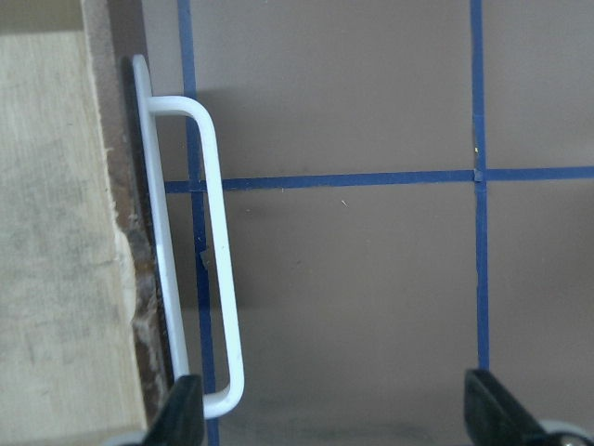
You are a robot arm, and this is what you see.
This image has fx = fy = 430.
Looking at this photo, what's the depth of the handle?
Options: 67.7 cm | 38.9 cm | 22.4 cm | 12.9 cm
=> 22.4 cm
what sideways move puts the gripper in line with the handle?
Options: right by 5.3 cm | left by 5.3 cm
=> left by 5.3 cm
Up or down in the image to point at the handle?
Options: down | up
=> down
